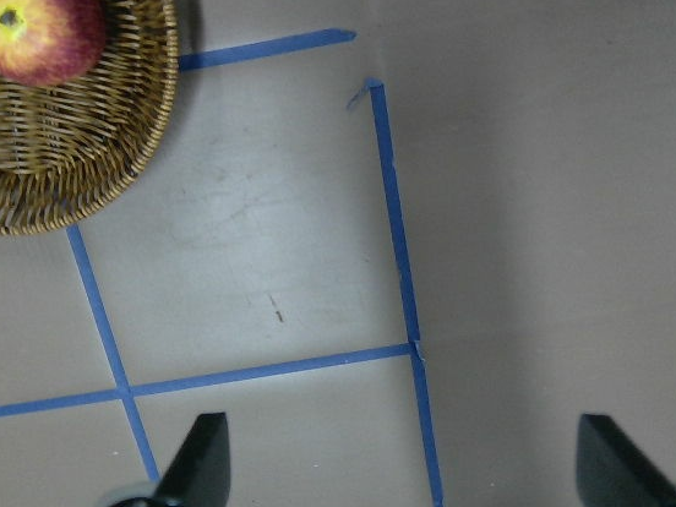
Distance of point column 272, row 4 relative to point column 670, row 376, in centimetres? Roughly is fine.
42 cm
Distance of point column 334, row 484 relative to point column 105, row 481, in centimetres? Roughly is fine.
20 cm
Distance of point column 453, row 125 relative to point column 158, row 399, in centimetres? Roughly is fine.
32 cm
